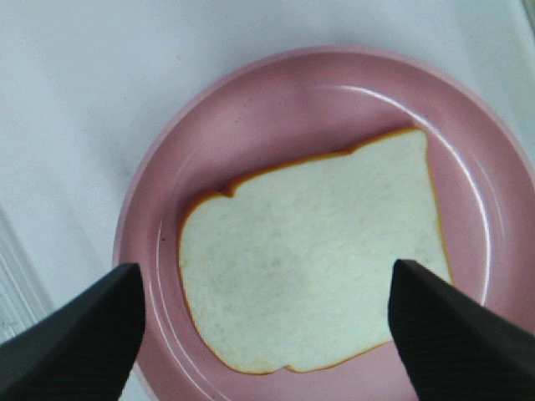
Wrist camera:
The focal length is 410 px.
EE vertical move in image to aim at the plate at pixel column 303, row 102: up
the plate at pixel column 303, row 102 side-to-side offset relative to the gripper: 2.1 cm right
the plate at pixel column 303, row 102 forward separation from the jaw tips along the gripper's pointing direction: 10.7 cm
